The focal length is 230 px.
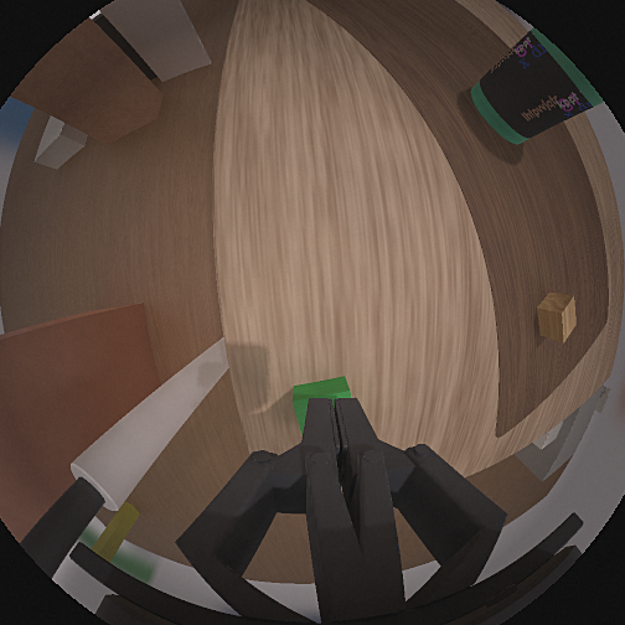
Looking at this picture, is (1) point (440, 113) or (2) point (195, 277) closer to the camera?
(1) point (440, 113)

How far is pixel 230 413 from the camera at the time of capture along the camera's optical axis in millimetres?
1088

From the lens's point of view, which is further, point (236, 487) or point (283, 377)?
point (283, 377)

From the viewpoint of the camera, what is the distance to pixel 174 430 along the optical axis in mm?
323

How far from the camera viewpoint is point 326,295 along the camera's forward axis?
117 mm

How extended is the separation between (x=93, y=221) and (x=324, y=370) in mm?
1702

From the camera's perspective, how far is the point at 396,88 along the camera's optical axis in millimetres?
95

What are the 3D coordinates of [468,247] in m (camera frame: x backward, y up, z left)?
(-0.114, 0.040, -0.095)

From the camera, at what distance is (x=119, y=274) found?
3.125ft

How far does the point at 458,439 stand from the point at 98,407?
110.0 cm

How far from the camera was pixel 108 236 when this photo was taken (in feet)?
2.991

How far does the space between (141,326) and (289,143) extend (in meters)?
1.226

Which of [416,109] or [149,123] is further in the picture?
[149,123]

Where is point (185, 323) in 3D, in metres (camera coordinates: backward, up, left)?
(-1.005, -0.052, 0.626)

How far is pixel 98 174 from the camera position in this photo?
0.831 m

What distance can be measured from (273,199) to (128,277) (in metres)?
1.310

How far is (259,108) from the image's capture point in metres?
0.097

